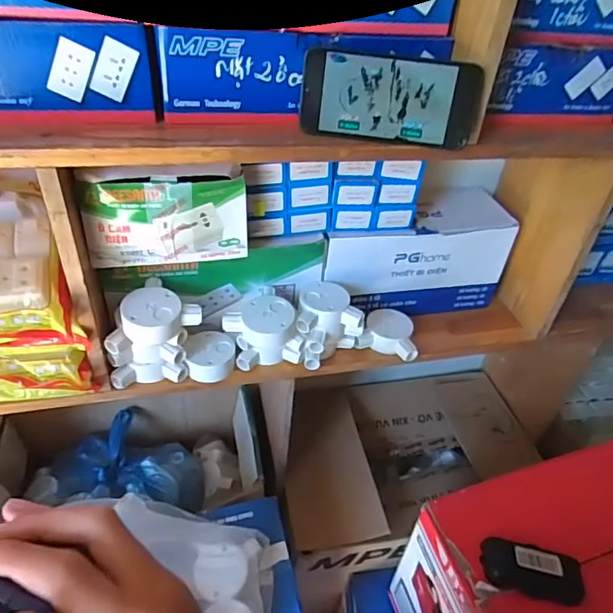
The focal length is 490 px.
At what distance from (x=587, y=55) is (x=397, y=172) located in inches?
9.15

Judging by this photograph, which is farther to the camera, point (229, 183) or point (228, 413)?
point (228, 413)

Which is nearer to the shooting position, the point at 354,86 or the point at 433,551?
the point at 354,86

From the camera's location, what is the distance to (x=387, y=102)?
0.475 metres

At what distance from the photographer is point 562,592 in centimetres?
53.2

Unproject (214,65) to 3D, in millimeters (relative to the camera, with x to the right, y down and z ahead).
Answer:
(-86, -225, 460)

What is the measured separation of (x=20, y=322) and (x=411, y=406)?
751 mm

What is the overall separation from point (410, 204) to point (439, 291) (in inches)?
6.71

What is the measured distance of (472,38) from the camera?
1.558 feet

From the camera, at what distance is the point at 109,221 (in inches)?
20.05

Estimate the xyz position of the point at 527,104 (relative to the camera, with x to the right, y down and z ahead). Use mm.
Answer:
(251, -230, 561)

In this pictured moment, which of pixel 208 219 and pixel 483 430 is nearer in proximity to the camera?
pixel 208 219

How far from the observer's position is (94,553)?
0.226 m

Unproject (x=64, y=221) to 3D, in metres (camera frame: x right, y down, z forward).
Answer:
(-0.223, -0.078, 0.456)

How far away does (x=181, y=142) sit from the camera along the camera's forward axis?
19.70 inches

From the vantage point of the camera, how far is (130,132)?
483 mm

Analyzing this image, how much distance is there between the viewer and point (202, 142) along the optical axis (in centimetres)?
50.3

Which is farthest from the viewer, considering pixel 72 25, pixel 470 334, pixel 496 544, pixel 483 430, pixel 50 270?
pixel 483 430

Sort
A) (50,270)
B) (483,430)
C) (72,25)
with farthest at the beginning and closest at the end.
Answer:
(483,430) → (50,270) → (72,25)

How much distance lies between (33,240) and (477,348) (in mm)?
594

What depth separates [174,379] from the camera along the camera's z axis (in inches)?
23.87

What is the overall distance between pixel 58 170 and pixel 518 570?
0.616 m

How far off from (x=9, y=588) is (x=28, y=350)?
0.369m
